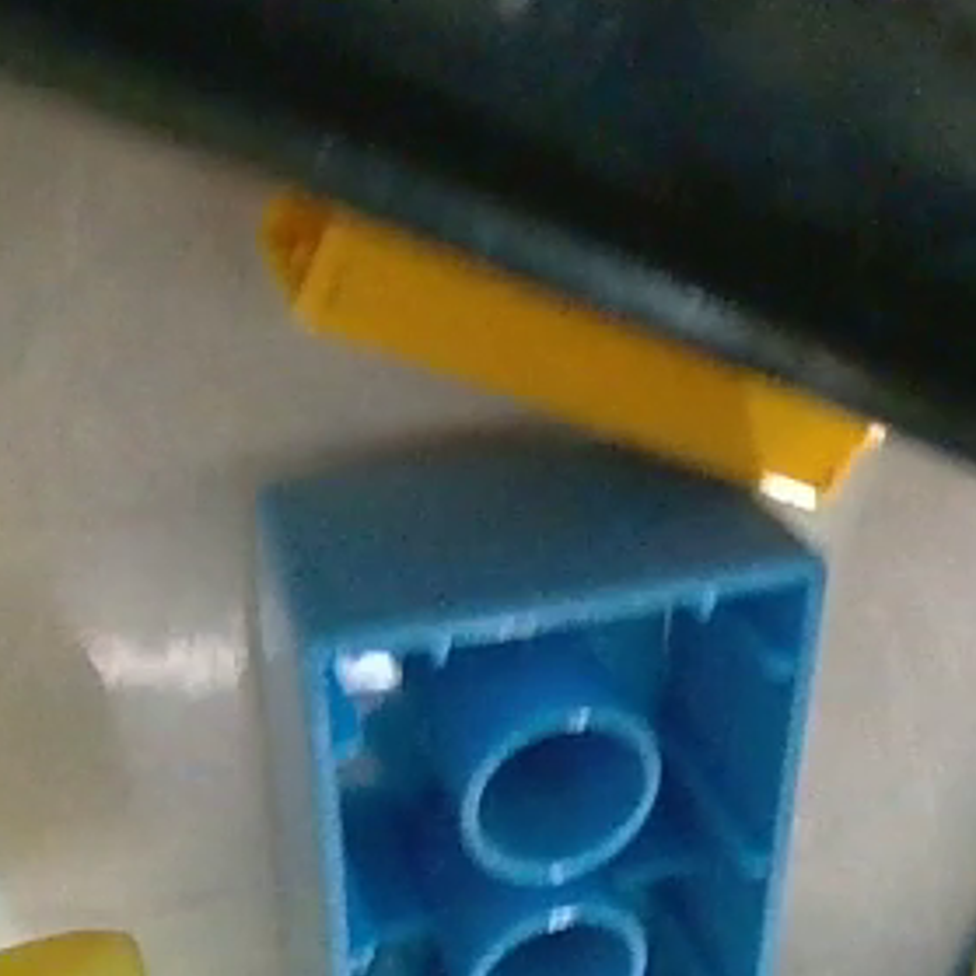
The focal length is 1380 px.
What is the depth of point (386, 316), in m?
0.076
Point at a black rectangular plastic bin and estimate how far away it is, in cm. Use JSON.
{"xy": [676, 26], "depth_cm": 4.8}
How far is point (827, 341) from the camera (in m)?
0.062
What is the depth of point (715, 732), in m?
0.092
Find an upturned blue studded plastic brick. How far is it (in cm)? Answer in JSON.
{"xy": [543, 830], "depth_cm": 8.8}
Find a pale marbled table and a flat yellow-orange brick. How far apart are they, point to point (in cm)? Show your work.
Pale marbled table: pixel (12, 690), depth: about 9.5 cm
Flat yellow-orange brick: pixel (536, 351), depth: about 8.0 cm
Difference across the image: about 4.2 cm
Depth difference = 9.5 - 8.0 = 1.5 cm
Distance = sqrt(difference across the image^2 + depth difference^2) = sqrt(4.2^2 + 1.5^2) = 4.5 cm
